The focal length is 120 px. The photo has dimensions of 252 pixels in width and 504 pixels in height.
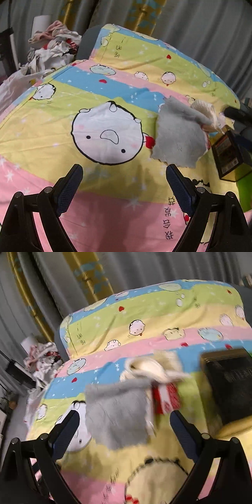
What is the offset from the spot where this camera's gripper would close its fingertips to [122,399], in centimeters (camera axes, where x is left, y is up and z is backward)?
(0.8, -0.1, -9.2)

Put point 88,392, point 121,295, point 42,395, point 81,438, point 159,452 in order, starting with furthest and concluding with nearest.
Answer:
point 42,395
point 121,295
point 81,438
point 88,392
point 159,452

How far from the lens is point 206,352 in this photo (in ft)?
0.597

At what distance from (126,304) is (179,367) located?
374 mm

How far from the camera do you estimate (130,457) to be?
7.45 inches

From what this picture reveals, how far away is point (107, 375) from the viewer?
0.378 meters

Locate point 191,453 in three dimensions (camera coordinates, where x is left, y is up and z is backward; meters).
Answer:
(-0.045, -0.053, -0.061)

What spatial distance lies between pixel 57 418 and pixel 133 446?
262 mm

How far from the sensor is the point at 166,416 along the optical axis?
223mm

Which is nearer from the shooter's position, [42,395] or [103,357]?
[103,357]

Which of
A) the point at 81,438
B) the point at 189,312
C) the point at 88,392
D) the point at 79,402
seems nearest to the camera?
the point at 88,392

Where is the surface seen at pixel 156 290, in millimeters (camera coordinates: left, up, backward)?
(-135, 395, -414)

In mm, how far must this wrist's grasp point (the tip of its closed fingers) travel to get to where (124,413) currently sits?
77

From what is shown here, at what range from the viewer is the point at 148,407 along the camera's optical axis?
195 millimetres

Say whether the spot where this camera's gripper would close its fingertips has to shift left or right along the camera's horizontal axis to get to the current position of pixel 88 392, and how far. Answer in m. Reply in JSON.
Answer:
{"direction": "left", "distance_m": 0.076}

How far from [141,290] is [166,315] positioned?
17.7 cm

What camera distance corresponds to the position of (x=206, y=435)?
0.064 m

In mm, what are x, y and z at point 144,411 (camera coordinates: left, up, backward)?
(-30, -56, -191)

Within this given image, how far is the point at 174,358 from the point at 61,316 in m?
1.067

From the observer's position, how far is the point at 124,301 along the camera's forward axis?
445 millimetres

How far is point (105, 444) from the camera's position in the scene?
203 millimetres

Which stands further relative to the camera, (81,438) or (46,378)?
(46,378)

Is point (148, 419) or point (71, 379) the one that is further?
point (71, 379)

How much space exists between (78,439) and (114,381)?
0.193 metres

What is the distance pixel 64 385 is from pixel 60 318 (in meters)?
0.802

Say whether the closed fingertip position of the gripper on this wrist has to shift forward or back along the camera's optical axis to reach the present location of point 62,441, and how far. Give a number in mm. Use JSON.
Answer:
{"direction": "back", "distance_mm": 58}

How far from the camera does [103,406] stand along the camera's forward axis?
0.740ft
